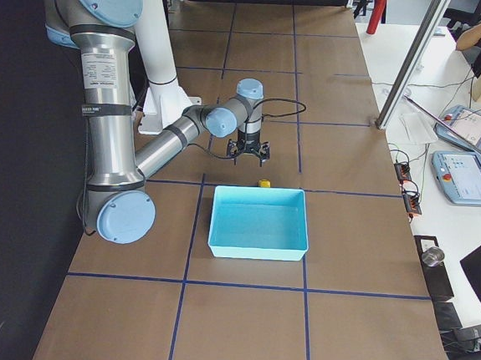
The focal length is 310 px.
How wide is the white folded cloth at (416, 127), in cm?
17.5
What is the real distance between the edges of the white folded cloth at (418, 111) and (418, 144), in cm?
21.9
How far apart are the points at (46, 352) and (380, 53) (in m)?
2.293
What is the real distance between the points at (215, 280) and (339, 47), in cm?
158.9
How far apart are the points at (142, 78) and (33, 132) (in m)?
0.522
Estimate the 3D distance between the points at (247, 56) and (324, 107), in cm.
59.4
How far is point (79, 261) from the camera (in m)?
1.062
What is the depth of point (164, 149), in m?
0.843
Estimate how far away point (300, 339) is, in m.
0.922
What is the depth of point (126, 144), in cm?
62.9
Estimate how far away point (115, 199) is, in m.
0.613
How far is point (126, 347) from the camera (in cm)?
91.0
